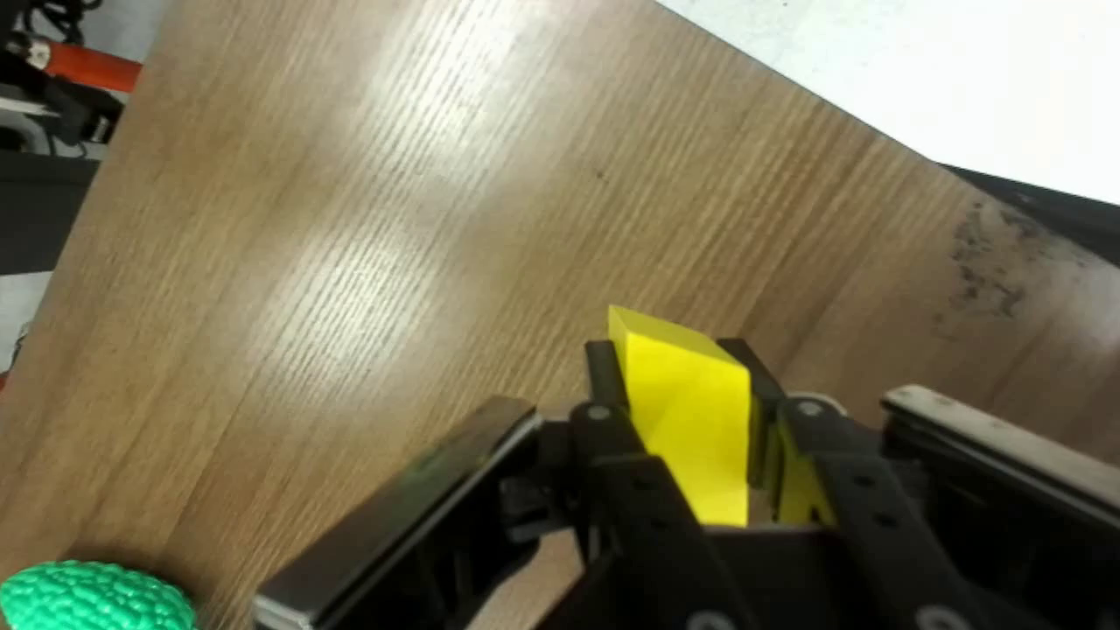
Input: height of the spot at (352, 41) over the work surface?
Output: 0.0 cm.
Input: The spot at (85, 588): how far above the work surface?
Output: 3.1 cm.
